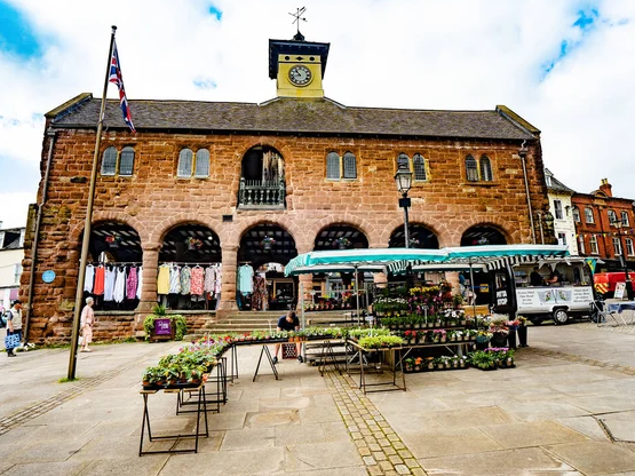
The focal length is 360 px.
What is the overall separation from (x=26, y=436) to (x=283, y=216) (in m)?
11.5

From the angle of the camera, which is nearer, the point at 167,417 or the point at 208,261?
the point at 167,417

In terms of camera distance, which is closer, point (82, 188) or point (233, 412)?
point (233, 412)

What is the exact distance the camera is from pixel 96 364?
9.26 m

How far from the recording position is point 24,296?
13.7 meters

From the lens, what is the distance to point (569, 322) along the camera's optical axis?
614 inches

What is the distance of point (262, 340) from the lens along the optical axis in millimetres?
6832

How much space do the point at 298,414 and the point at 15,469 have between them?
2.97 metres

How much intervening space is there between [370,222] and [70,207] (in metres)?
12.5

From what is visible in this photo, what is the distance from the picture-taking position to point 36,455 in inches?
148

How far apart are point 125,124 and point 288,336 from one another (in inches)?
521

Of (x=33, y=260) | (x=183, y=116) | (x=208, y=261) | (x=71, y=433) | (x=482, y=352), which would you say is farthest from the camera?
(x=208, y=261)

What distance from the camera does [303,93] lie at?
821 inches

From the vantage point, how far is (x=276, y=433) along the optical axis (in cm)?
414

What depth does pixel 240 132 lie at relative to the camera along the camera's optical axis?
620 inches

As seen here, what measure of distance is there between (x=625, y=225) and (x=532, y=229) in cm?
2759

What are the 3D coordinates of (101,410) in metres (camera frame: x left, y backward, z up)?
(3.23, -5.34, -2.57)

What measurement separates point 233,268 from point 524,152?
46.7ft

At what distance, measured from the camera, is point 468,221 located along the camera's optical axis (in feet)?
51.9

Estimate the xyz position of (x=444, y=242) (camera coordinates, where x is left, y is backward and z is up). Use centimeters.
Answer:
(-554, -1549, -17)

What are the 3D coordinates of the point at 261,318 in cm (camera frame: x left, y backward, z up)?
(222, -1409, -319)

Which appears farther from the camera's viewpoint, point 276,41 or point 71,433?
point 276,41

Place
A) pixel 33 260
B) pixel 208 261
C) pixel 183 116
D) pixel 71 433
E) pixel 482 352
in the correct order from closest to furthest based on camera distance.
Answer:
pixel 71 433 < pixel 482 352 < pixel 33 260 < pixel 183 116 < pixel 208 261
